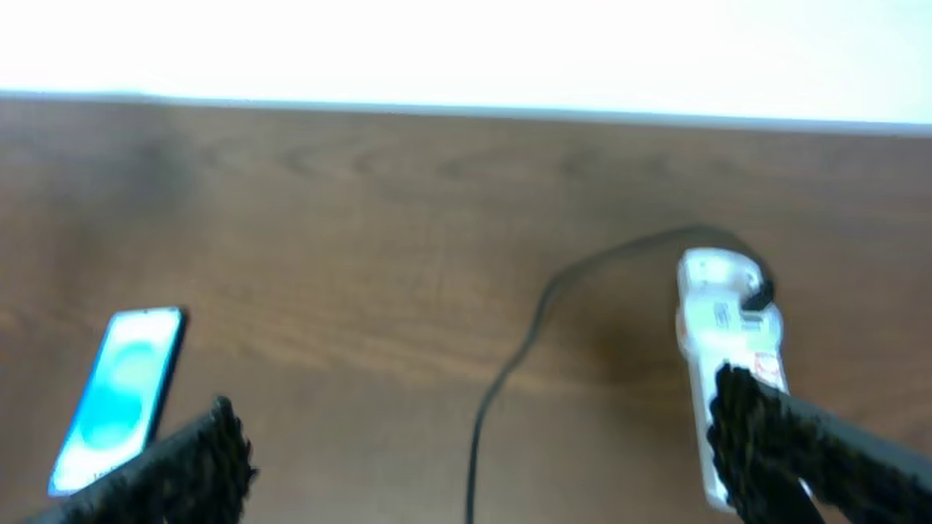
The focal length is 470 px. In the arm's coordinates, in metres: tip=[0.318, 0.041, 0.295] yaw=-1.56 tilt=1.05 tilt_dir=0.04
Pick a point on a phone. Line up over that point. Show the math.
Phone: at (111, 431)
Going straight down, the gripper lands: below the picture
Error right in the picture ≈ -0.318 m
Error up in the picture ≈ 0.084 m
Picture right, in the arm's axes = (cos(yaw), sin(yaw)) = (cos(-1.56), sin(-1.56)) = (0.011, -1.000)
Picture up, in the arm's axes = (-sin(yaw), cos(yaw)) = (1.000, 0.011)
Move = error right × picture right + error up × picture up = -0.318 × (0.011, -1.000) + 0.084 × (1.000, 0.011) = (0.081, 0.319) m
Target = tip + move = (0.318, 0.041) + (0.081, 0.319) = (0.399, 0.360) m
Length of the move = √(0.081² + 0.319²) = 0.329 m
Lined up to begin with (within 0.02 m)? 0.329 ≥ 0.02, so no
